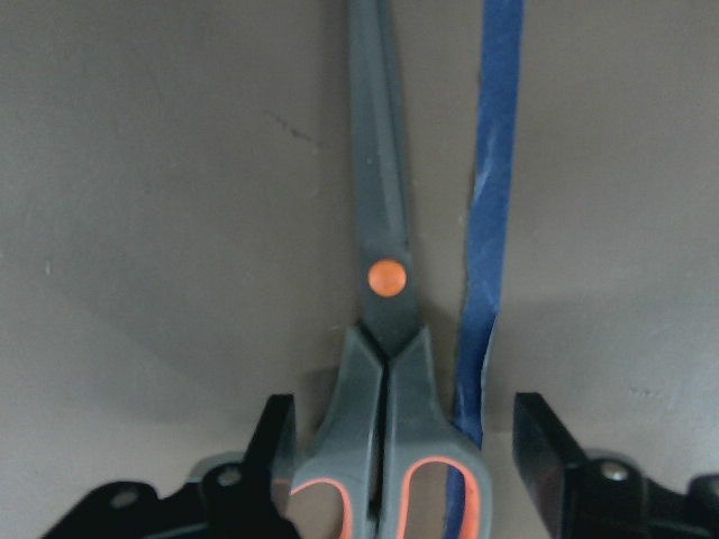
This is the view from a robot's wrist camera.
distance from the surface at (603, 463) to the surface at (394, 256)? 6.9 cm
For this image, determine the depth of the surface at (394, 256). 14.0 cm
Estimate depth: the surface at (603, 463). 11.2 cm
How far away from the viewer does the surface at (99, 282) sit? 14.3 cm
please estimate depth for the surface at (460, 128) 13.4 cm
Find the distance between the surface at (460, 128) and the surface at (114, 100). 8.8 cm
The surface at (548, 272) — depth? 14.4 cm
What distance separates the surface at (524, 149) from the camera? 13.6 cm
